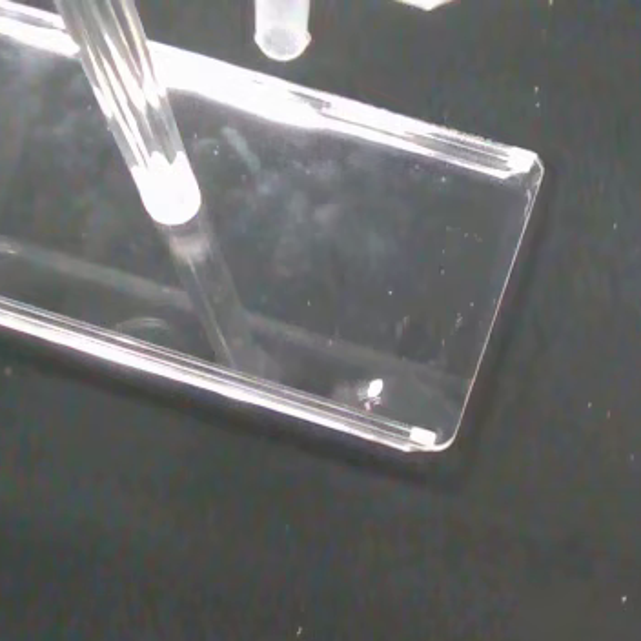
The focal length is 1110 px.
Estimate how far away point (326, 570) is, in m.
0.295
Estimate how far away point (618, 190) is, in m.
0.329
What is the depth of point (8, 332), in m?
0.315
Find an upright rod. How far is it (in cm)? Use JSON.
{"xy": [135, 108], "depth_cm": 27.0}
